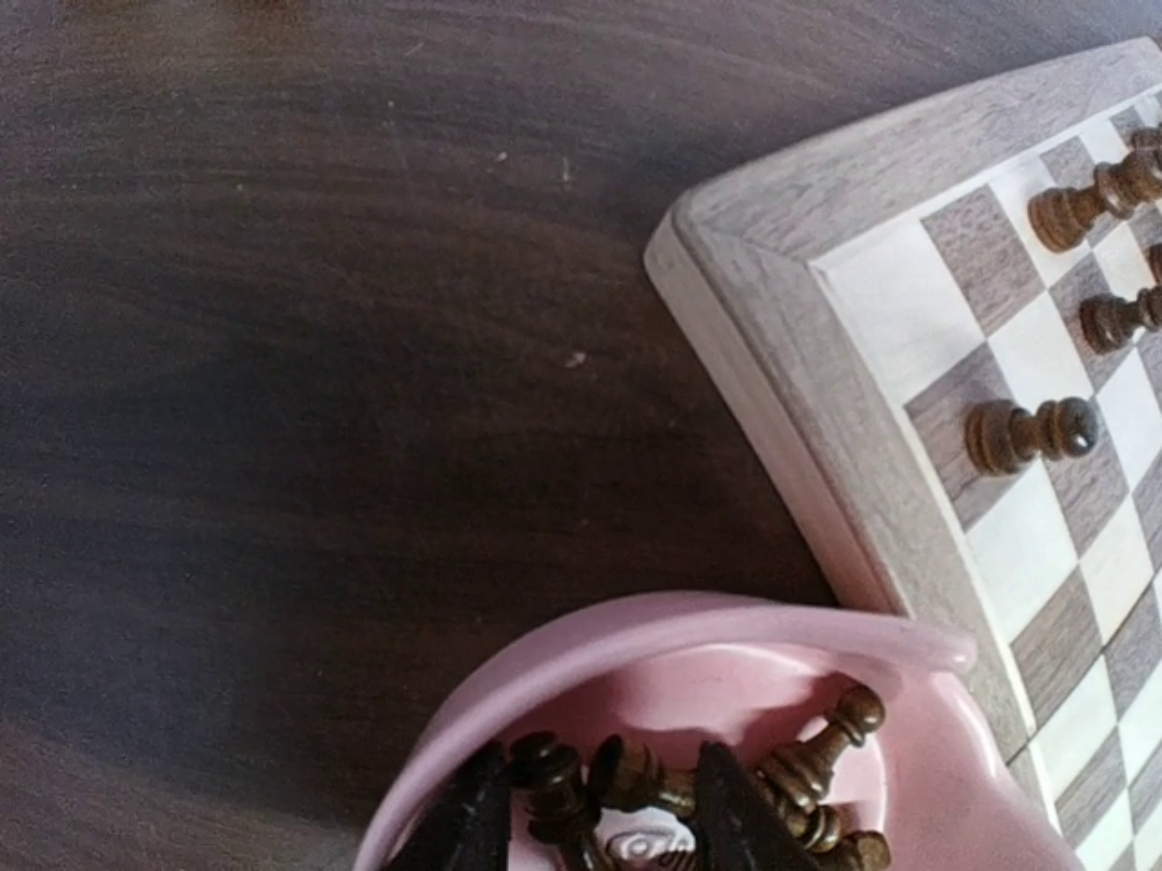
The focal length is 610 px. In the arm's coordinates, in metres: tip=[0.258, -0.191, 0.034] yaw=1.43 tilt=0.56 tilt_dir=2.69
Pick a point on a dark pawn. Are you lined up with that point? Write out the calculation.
Dark pawn: pixel (1006, 436)
Going straight down, the gripper lands at: (601, 761)
Gap right in the picture ≈ 0.078 m
Gap up in the picture ≈ 0.056 m
Picture right, in the arm's axes = (cos(yaw), sin(yaw)) = (cos(1.43), sin(1.43)) = (0.140, 0.990)
Picture up, in the arm's axes = (-sin(yaw), cos(yaw)) = (-0.990, 0.140)
Move = gap right · picture right + gap up · picture up = 0.078 · (0.140, 0.990) + 0.056 · (-0.990, 0.140) = (-0.045, 0.085) m
Goal = tip + move = (0.258, -0.191) + (-0.045, 0.085) = (0.213, -0.106) m
Length of the move = √((-0.045)² + 0.085²) = 0.096 m
Lined up (within 0.02 m)? 0.096 ≥ 0.02, so no
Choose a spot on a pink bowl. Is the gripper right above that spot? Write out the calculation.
Pink bowl: pixel (676, 670)
Going straight down, the gripper lands at: (601, 761)
Gap right in the picture ≈ 0.015 m
Gap up in the picture ≈ 0.014 m
Picture right, in the arm's axes = (cos(yaw), sin(yaw)) = (cos(1.43), sin(1.43)) = (0.140, 0.990)
Picture up, in the arm's axes = (-sin(yaw), cos(yaw)) = (-0.990, 0.140)
Move = gap right · picture right + gap up · picture up = 0.015 · (0.140, 0.990) + 0.014 · (-0.990, 0.140) = (-0.012, 0.017) m
Goal = tip + move = (0.258, -0.191) + (-0.012, 0.017) = (0.246, -0.174) m
Length of the move = √((-0.012)² + 0.017²) = 0.021 m
Lined up (within 0.02 m)? 0.021 ≥ 0.02, so no
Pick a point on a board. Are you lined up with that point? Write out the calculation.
Board: pixel (861, 285)
Going straight down, the gripper lands at: (601, 761)
Gap right in the picture ≈ 0.050 m
Gap up in the picture ≈ 0.087 m
Picture right, in the arm's axes = (cos(yaw), sin(yaw)) = (cos(1.43), sin(1.43)) = (0.140, 0.990)
Picture up, in the arm's axes = (-sin(yaw), cos(yaw)) = (-0.990, 0.140)
Move = gap right · picture right + gap up · picture up = 0.050 · (0.140, 0.990) + 0.087 · (-0.990, 0.140) = (-0.079, 0.062) m
Goal = tip + move = (0.258, -0.191) + (-0.079, 0.062) = (0.179, -0.129) m
Length of the move = √((-0.079)² + 0.062²) = 0.100 m
Lined up (within 0.02 m)? 0.100 ≥ 0.02, so no
